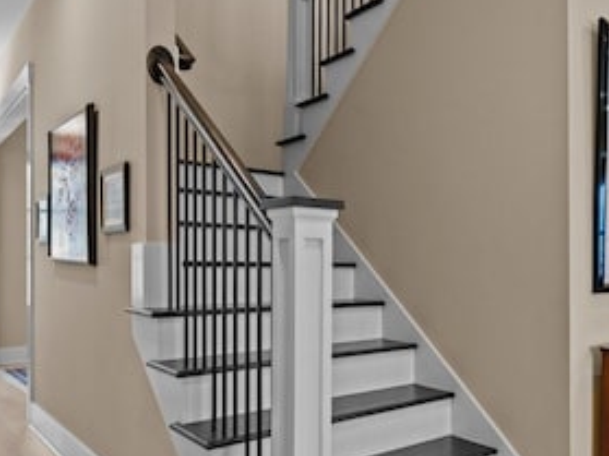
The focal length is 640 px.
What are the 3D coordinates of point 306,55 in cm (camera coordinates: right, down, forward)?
(4, -97, 376)

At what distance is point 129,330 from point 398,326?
1.15 metres

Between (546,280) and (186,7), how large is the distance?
3019 mm

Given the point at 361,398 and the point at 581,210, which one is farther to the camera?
the point at 361,398

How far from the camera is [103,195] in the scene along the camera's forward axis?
324 centimetres

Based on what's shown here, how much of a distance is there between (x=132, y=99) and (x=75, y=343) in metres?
1.44

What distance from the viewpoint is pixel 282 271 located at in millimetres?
1749

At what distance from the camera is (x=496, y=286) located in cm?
243

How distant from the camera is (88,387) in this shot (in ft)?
11.2

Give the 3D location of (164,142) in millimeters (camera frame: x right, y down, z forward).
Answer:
(-548, -345, 2841)

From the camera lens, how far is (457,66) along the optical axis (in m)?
2.67

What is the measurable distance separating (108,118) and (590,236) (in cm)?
225

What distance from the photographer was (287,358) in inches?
67.4

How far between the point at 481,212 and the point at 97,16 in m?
2.15

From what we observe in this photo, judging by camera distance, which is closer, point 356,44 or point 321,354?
point 321,354

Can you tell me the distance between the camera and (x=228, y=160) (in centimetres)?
223

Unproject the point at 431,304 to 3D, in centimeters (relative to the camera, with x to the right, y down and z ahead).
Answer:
(57, 34, 277)

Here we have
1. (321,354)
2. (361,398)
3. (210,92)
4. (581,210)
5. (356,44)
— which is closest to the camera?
(321,354)

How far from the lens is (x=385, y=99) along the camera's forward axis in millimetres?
3074

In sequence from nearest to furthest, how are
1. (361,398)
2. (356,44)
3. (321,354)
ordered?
(321,354) < (361,398) < (356,44)

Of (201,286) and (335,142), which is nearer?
(201,286)

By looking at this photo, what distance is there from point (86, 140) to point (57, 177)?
637 mm

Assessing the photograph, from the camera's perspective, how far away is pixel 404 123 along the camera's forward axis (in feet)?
9.66
